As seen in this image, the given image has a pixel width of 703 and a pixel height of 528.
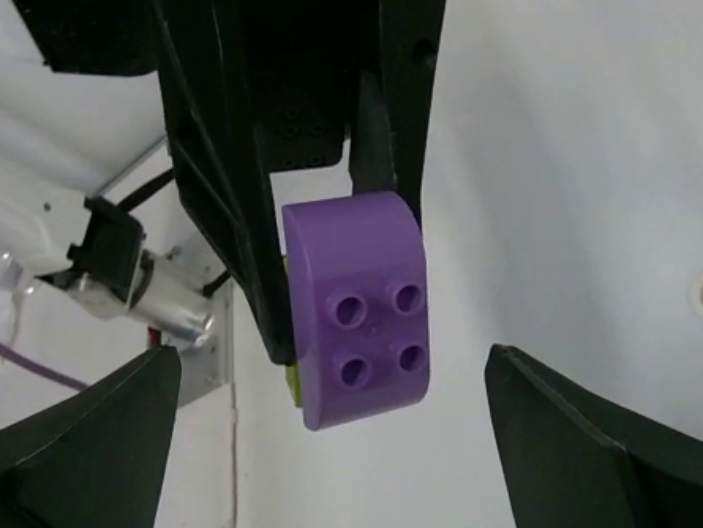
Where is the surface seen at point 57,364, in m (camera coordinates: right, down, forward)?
(-0.373, 0.127, 0.777)

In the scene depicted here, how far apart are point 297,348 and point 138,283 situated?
42.3 centimetres

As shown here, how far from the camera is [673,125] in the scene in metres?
0.39

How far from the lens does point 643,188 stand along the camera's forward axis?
383 mm

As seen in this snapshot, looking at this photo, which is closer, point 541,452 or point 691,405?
point 541,452

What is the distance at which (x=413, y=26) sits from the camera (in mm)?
173

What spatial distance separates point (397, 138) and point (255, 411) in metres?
0.39

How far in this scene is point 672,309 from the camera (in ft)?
1.12

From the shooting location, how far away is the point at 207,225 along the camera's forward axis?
0.20 m

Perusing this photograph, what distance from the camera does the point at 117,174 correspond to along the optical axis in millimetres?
932

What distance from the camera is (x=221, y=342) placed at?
1.898ft

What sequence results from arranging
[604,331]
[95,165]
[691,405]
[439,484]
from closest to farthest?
[691,405]
[604,331]
[439,484]
[95,165]

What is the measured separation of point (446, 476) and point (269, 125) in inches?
10.40

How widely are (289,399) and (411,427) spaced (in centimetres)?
12.3

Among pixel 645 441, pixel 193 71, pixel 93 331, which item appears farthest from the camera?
pixel 93 331

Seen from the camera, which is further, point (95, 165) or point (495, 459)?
point (95, 165)

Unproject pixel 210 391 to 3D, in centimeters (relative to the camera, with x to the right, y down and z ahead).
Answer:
(-12.7, 11.5, 55.9)

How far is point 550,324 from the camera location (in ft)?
1.26

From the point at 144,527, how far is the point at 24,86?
2.713ft

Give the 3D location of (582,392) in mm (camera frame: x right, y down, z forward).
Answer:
(41, 23, 112)

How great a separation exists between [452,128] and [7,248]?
364mm

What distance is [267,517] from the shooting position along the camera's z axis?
18.19 inches

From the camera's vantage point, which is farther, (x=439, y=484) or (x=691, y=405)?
(x=439, y=484)
